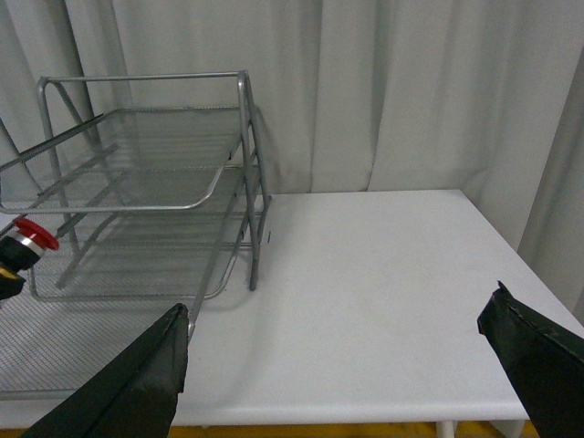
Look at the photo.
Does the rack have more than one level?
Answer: Yes, it has several levels, one above another.
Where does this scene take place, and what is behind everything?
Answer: It is a white tabletop with pale curtains hanging behind it.
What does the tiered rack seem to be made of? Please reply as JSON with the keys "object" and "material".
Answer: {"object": "tiered rack", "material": "metal"}
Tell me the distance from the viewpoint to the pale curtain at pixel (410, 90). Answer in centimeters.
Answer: 60.6
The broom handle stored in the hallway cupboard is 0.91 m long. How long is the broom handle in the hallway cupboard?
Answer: 0.91 m
